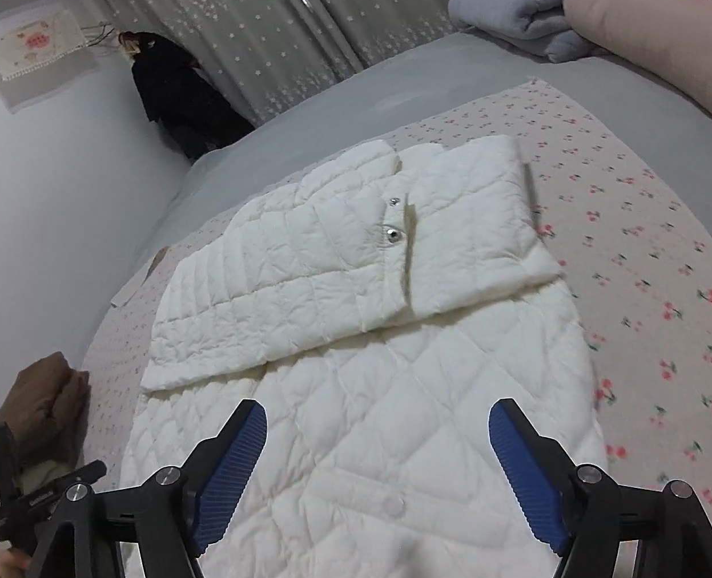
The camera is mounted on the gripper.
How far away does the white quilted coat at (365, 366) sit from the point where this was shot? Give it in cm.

24.3 centimetres.

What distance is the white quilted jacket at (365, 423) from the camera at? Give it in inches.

8.3 inches.

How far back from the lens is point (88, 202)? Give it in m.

1.283 metres.

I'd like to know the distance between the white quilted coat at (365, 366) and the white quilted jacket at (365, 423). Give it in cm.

4.4 centimetres.

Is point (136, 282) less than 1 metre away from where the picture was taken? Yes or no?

Yes.

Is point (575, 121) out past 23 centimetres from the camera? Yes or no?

Yes.

